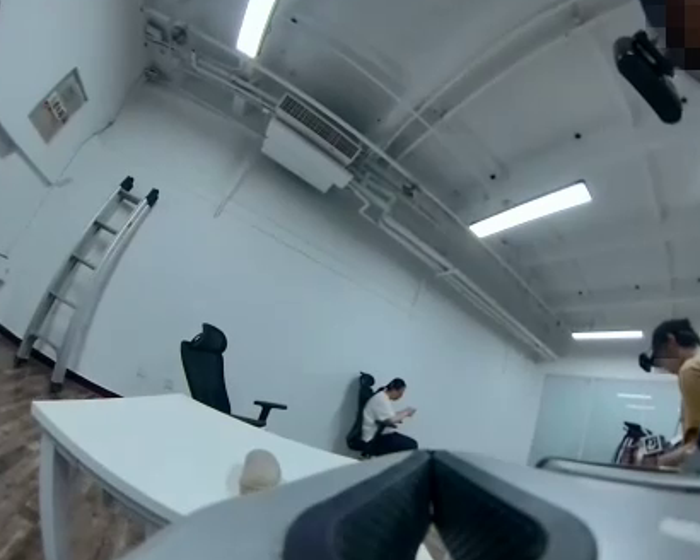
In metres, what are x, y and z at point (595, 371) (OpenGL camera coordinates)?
(4.371, -1.556, -3.077)

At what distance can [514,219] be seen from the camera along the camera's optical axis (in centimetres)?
198.0

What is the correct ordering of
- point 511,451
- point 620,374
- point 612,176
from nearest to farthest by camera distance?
point 612,176, point 620,374, point 511,451

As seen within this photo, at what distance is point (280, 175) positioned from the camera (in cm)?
299.0

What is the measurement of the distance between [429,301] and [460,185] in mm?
1601

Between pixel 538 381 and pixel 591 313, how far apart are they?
1.856 meters

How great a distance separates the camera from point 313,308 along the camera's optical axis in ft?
9.316

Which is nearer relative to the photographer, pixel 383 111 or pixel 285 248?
pixel 383 111

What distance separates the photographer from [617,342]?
2935 millimetres

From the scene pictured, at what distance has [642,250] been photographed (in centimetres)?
199.1

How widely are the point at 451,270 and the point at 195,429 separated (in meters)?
2.976

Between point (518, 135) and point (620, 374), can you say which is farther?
point (620, 374)

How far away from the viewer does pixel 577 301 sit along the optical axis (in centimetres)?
331.2

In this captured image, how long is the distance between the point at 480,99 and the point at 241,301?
292.2 cm

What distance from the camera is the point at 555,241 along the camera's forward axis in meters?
2.871

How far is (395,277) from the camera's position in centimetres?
333.0

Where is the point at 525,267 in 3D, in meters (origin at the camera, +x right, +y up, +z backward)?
(2.763, 0.296, -3.518)
